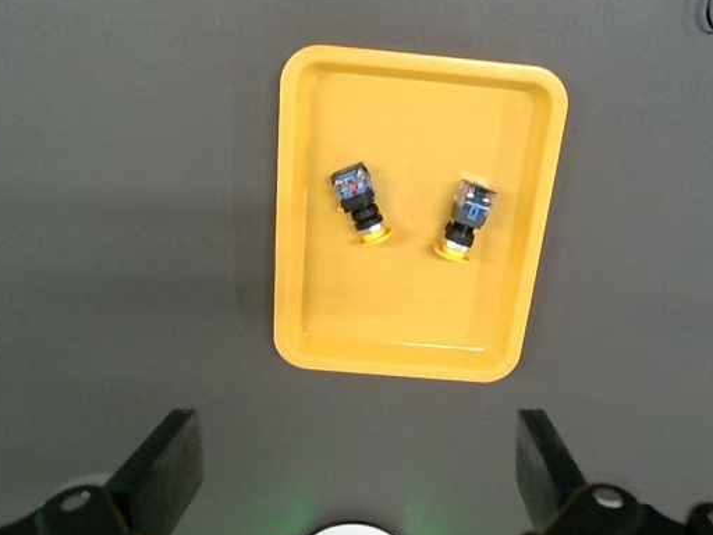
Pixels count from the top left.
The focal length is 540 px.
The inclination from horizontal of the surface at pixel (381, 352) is 61°.
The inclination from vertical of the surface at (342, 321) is 89°.
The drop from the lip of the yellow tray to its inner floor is 26 mm.
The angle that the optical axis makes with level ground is 68°.
